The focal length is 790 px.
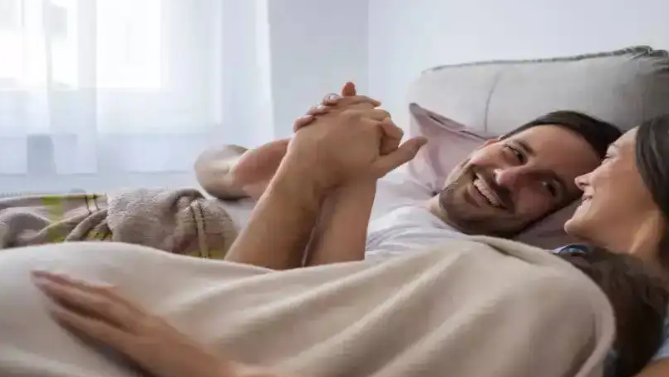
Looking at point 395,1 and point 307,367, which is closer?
point 307,367

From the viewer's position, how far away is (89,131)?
240 cm

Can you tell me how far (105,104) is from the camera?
248 centimetres

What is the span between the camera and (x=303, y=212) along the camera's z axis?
1.24 metres

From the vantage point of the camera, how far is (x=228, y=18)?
259cm

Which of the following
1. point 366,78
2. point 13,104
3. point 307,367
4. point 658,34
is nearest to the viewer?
point 307,367

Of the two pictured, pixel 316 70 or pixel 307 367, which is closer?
pixel 307 367

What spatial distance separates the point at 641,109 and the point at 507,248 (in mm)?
528

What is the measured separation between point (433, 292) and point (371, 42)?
2.11 meters

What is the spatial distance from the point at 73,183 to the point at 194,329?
6.08ft

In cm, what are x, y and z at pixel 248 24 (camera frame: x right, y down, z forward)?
(-29, -54, 264)

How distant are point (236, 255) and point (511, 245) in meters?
0.47

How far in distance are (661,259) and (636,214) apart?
63 millimetres

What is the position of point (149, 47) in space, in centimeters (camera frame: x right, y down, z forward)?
(-59, -45, 252)

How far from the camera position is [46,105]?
2.38 meters

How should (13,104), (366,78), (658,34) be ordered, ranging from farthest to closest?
(366,78), (13,104), (658,34)

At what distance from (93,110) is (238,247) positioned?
1377 millimetres

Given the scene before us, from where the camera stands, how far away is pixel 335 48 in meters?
2.76

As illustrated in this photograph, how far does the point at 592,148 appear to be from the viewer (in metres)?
1.24

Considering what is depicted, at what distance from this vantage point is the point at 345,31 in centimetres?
277

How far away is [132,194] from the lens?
4.45ft

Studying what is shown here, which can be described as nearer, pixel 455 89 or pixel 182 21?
pixel 455 89

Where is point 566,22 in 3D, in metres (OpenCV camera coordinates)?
(0.53, -0.38, 1.81)
